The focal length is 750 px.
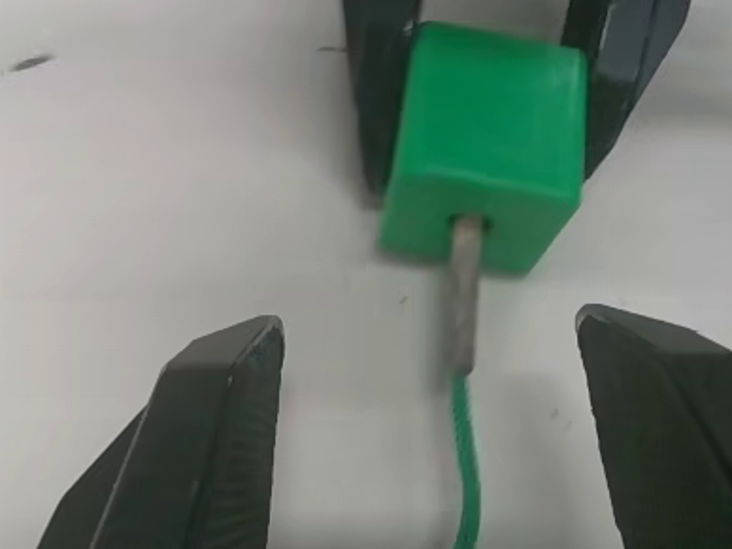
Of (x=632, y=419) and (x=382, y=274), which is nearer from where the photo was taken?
(x=632, y=419)

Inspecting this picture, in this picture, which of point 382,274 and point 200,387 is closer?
point 200,387

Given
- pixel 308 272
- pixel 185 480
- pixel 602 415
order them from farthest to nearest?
1. pixel 308 272
2. pixel 602 415
3. pixel 185 480

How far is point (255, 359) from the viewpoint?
0.08 metres

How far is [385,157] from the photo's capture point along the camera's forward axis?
0.415ft

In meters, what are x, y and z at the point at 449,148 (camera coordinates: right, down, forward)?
(0.012, -0.019, 0.110)

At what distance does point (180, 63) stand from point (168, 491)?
0.353 ft

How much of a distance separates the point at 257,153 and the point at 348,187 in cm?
1.9

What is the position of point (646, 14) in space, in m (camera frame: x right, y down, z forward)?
(0.045, -0.042, 0.117)

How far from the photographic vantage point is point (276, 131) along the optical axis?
142 mm

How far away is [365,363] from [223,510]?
5.8cm

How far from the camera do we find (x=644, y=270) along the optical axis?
0.13 m

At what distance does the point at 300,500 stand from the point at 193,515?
53 millimetres

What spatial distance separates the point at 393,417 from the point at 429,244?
0.097ft

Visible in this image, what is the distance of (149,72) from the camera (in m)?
0.15

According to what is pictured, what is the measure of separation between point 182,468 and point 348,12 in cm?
8.6

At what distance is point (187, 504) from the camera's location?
0.06 meters

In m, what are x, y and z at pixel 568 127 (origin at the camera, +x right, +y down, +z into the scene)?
(0.031, -0.022, 0.113)

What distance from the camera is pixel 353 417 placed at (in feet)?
0.39

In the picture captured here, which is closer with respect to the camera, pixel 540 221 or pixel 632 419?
pixel 632 419

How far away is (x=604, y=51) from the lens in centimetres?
11.8

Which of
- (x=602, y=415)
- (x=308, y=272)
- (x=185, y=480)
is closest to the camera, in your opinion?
(x=185, y=480)

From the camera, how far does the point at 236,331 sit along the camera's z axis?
88 millimetres
